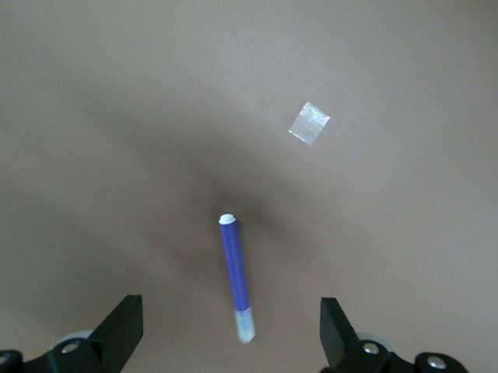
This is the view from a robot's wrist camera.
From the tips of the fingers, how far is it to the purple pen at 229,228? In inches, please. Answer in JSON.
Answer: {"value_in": 4.6}
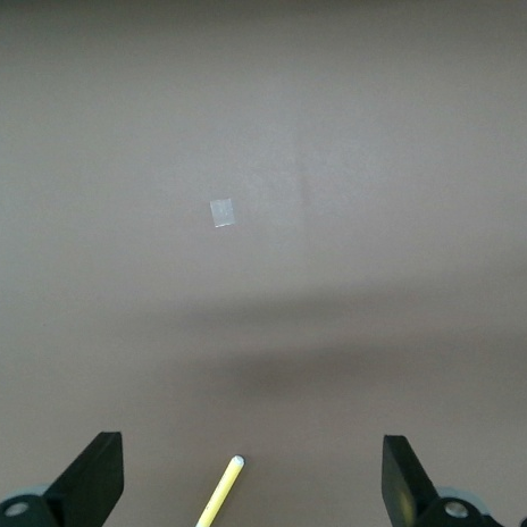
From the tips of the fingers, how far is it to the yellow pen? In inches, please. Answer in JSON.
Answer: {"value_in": 16.1}
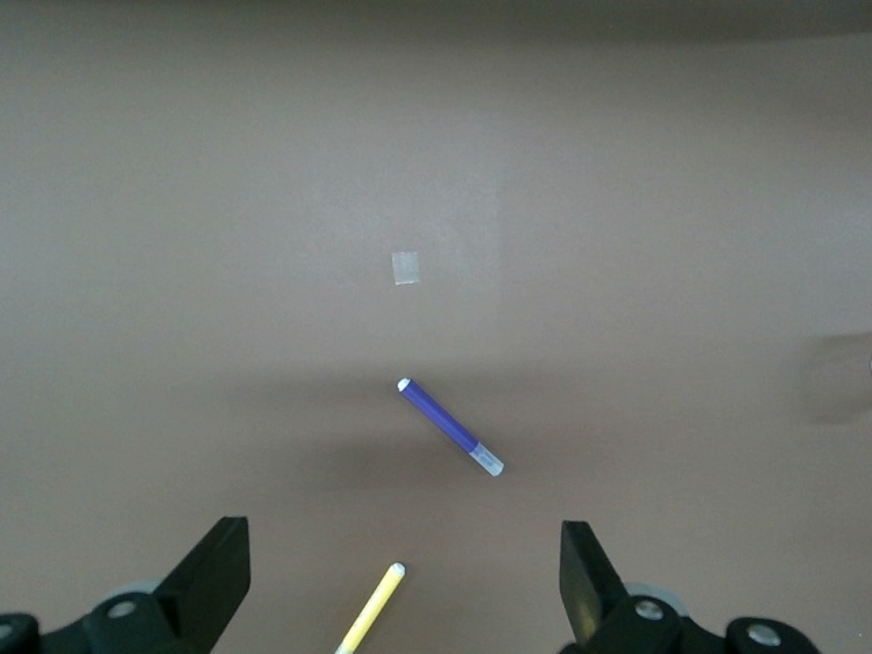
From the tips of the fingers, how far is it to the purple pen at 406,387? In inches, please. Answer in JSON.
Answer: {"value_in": 13.6}
